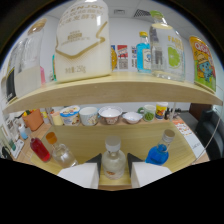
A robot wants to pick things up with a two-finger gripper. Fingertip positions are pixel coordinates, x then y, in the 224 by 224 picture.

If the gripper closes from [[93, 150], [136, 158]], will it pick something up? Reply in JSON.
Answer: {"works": true}

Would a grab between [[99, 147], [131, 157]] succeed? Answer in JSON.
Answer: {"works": true}

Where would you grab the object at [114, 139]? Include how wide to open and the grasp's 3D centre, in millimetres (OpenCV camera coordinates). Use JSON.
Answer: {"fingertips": [[100, 155], [128, 153]], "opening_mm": 40, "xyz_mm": [3, 60, 113]}

